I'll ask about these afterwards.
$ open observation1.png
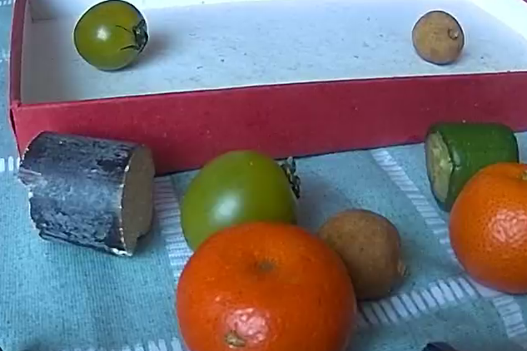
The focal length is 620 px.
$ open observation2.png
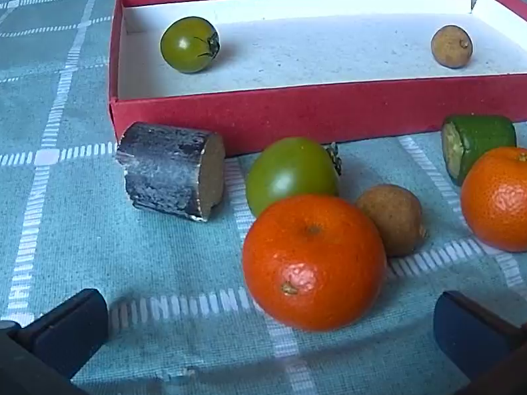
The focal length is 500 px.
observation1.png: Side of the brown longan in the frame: right.
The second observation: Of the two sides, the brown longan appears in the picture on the right.
